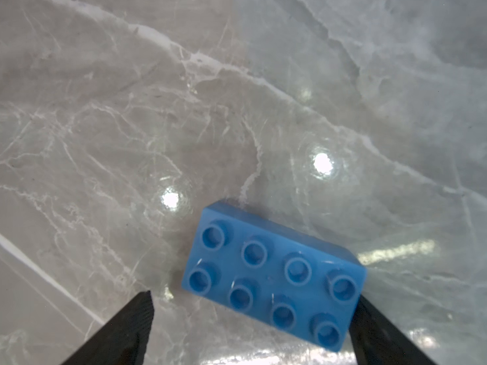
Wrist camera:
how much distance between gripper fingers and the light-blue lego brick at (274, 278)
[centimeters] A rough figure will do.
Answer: 2 cm.
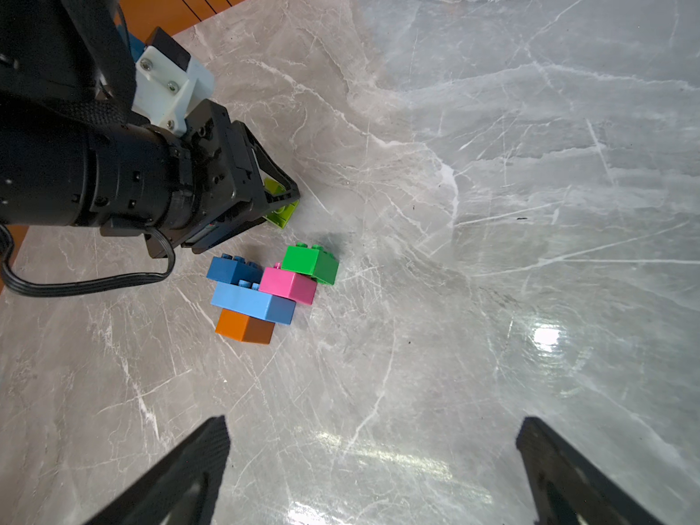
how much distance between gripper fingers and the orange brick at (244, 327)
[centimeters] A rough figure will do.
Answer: 17 cm.
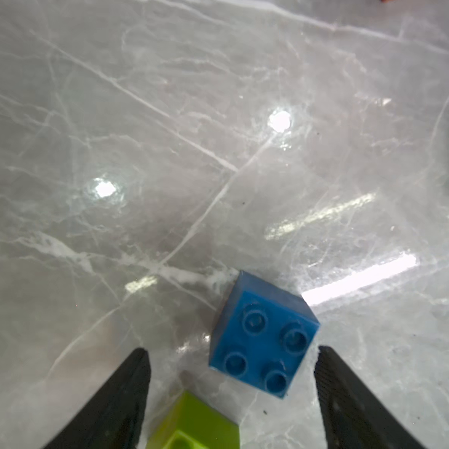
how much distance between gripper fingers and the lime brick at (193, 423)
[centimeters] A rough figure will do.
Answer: 4 cm.
